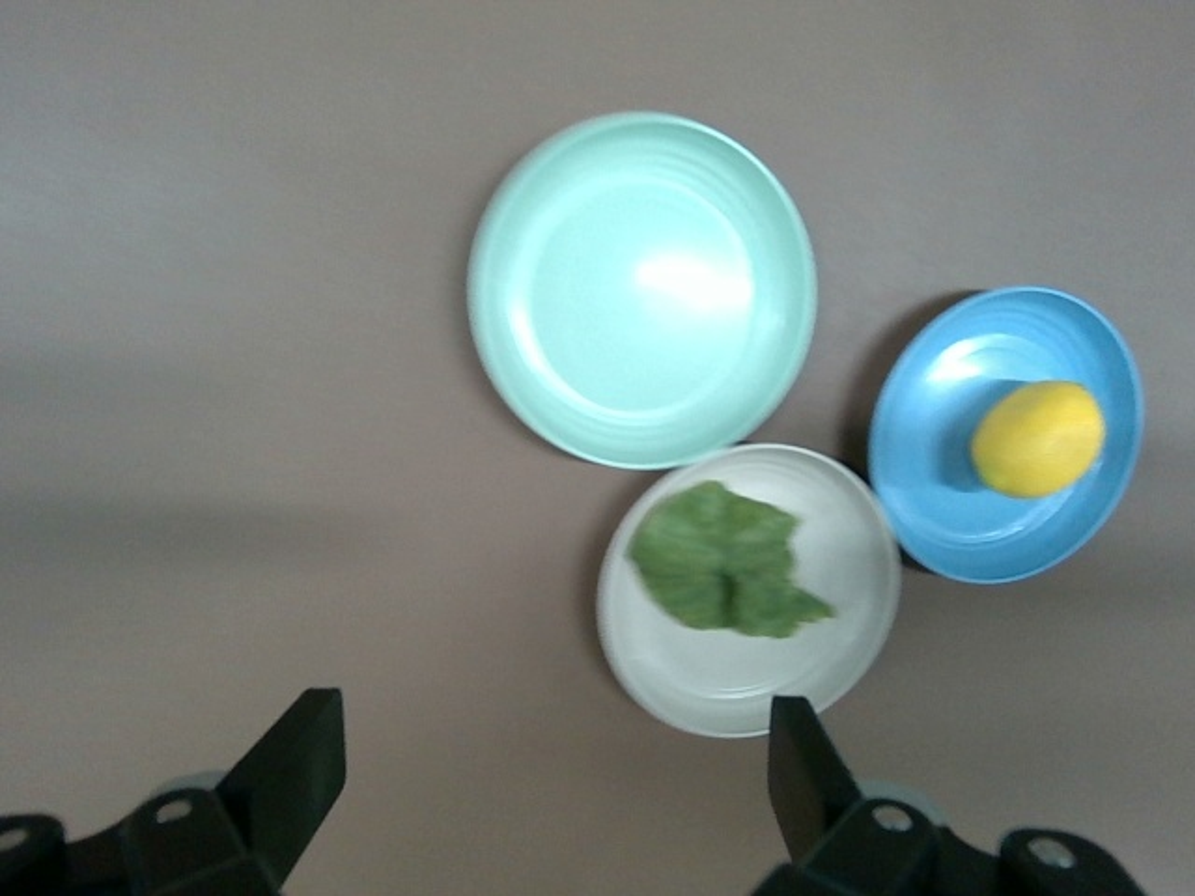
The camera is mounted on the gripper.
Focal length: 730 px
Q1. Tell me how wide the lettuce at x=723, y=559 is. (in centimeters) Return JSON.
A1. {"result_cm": 9.8}

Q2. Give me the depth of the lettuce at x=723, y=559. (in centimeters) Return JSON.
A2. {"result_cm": 44.9}

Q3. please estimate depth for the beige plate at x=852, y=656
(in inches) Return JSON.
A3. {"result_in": 19.2}

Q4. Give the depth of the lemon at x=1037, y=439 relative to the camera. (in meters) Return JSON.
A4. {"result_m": 0.435}

